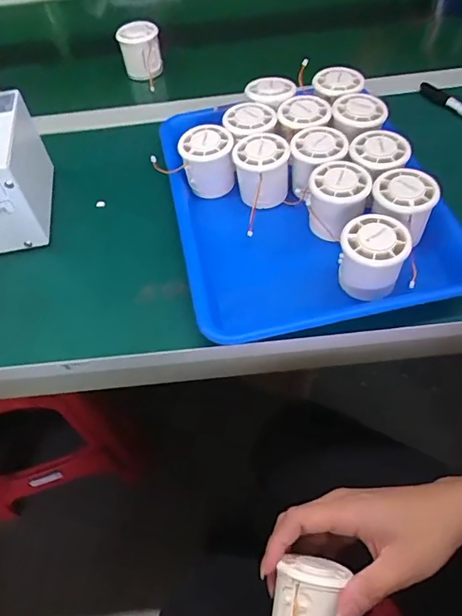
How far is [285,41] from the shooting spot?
780mm

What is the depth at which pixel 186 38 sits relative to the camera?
0.83 m

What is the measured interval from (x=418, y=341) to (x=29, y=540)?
3.278 feet

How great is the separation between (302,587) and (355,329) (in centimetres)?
20.0

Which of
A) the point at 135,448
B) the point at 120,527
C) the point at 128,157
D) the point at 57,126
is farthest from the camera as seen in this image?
the point at 120,527

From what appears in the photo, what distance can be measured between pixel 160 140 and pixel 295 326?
11.96 inches

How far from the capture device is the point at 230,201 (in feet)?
1.76

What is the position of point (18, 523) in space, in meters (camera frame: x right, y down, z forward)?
(-0.463, 0.472, 1.072)

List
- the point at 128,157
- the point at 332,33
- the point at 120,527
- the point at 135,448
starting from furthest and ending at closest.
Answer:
1. the point at 120,527
2. the point at 135,448
3. the point at 332,33
4. the point at 128,157

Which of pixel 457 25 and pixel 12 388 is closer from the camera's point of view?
pixel 12 388

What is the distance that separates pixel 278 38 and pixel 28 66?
381 mm

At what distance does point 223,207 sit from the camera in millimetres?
532

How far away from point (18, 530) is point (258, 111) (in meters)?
1.01

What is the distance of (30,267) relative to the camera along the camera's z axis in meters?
0.51

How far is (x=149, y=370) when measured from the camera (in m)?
0.46

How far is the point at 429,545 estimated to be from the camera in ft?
1.15

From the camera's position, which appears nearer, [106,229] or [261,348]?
[261,348]

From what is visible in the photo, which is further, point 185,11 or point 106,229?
point 185,11

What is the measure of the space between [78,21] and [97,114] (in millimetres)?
553

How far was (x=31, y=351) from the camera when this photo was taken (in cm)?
49.3

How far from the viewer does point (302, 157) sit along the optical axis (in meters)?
0.48

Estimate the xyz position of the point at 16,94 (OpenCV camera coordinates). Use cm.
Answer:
(-21.9, -21.8, 50.1)

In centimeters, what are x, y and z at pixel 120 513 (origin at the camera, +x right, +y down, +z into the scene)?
(-25.9, 48.2, 115.4)
